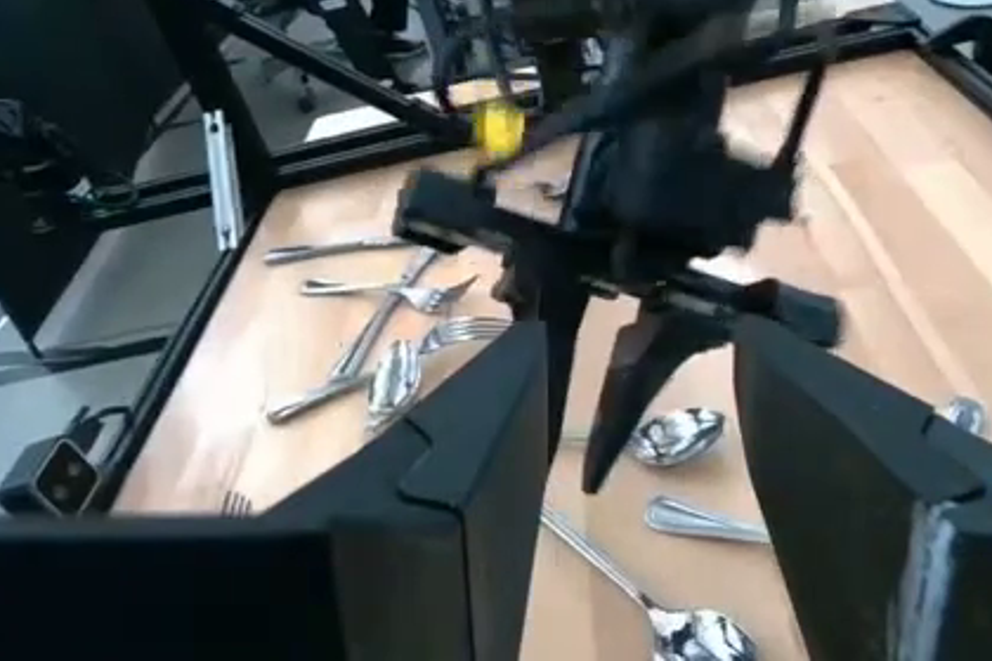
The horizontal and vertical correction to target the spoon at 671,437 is 4.8 cm to the right and 21.0 cm down.
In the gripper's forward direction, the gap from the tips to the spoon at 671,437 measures 27.5 cm.
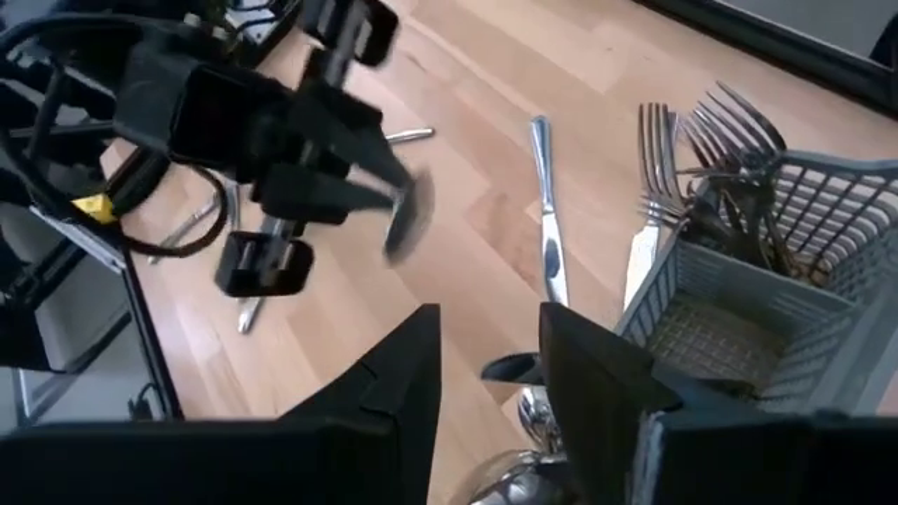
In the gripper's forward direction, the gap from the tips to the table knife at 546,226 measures 32.3 cm.
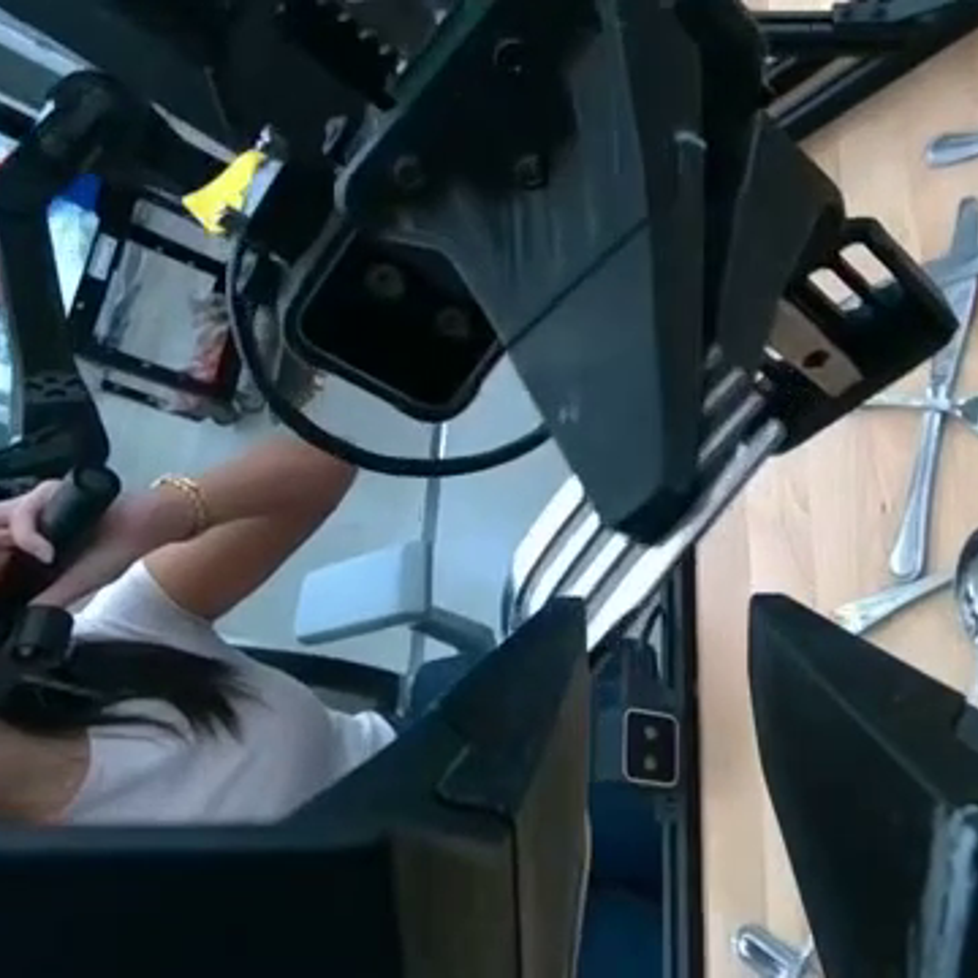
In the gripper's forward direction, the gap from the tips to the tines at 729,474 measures 1.1 cm.
